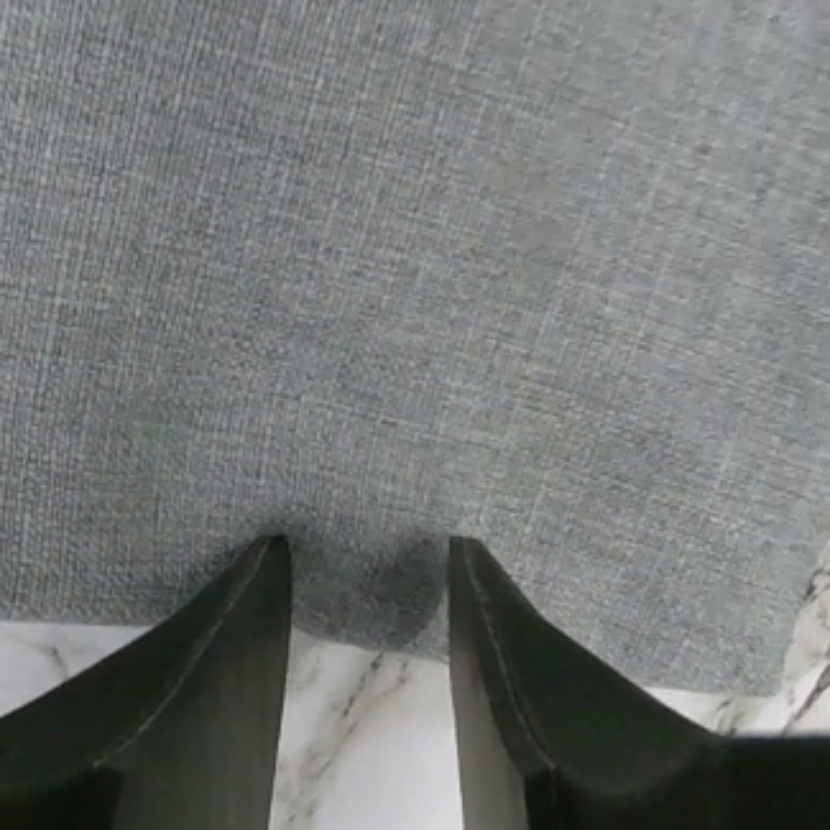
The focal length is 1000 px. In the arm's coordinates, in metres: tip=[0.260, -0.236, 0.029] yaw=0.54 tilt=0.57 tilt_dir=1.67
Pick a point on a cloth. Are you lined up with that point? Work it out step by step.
Cloth: at (100, 197)
Going straight down, the gripper lands at: (351, 537)
Error right in the image ~ -0.032 m
Error up in the image ~ 0.053 m
Image right, in the arm's axes = (cos(yaw), sin(yaw)) = (cos(0.54), sin(0.54)) = (0.858, 0.514)
Image up, in the arm's axes = (-sin(yaw), cos(yaw)) = (-0.514, 0.858)
Move = error right * image right + error up * image up = -0.032 * (0.858, 0.514) + 0.053 * (-0.514, 0.858) = (-0.055, 0.029) m
New position = tip + move = (0.260, -0.236) + (-0.055, 0.029) = (0.205, -0.207) m
Distance to move = sqrt((-0.055)**2 + 0.029**2) = 0.062 m
Lined up (within 0.02 m)? 0.062 >= 0.02, so no
